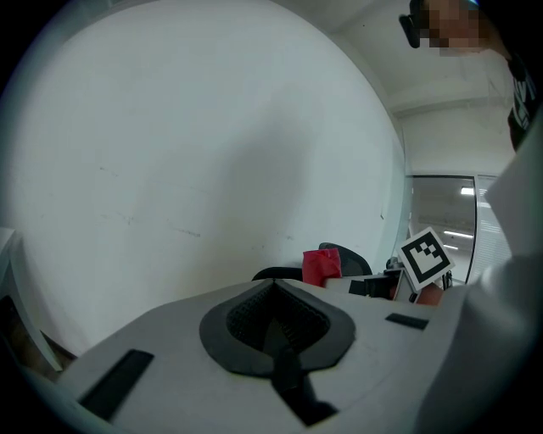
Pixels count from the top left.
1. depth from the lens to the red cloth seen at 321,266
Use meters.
0.20
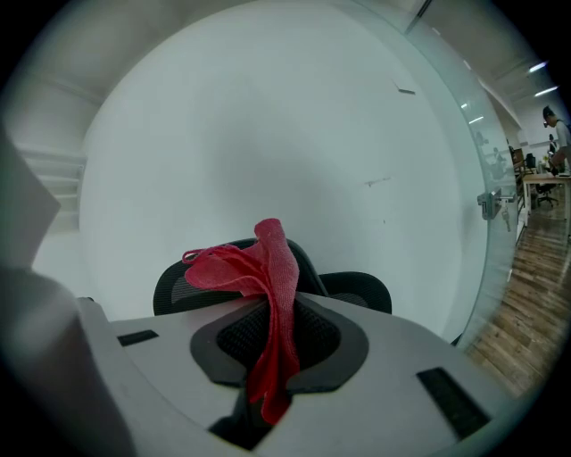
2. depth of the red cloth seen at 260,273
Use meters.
0.10
